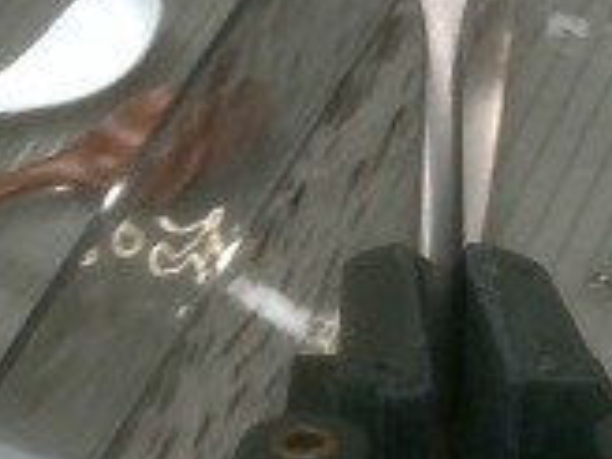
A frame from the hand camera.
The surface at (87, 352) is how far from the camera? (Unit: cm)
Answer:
21 centimetres
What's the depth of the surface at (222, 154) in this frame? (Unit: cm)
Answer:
24 centimetres
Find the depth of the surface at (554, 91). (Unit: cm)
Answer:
27 centimetres
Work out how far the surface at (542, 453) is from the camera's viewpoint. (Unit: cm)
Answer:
7 centimetres
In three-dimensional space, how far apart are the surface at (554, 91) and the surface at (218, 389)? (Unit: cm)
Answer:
15 centimetres
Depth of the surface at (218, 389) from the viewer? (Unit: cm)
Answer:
25 centimetres
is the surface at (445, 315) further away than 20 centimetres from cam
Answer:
No
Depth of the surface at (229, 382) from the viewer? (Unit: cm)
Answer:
25 centimetres
